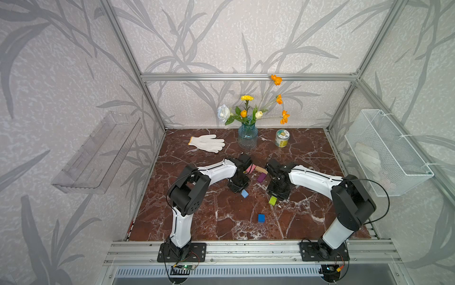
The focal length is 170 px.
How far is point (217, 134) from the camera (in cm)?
119.9
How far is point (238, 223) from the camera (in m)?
0.83
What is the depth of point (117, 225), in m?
0.82
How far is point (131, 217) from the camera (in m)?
0.90
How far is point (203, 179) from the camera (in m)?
0.52
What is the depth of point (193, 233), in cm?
80.5
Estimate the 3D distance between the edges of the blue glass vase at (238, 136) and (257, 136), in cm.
11.4
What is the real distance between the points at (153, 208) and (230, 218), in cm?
39.7
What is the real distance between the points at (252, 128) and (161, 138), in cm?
66.6
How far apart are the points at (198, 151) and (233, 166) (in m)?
0.49
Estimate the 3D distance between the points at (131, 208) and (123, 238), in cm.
13.7
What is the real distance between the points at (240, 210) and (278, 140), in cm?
47.8
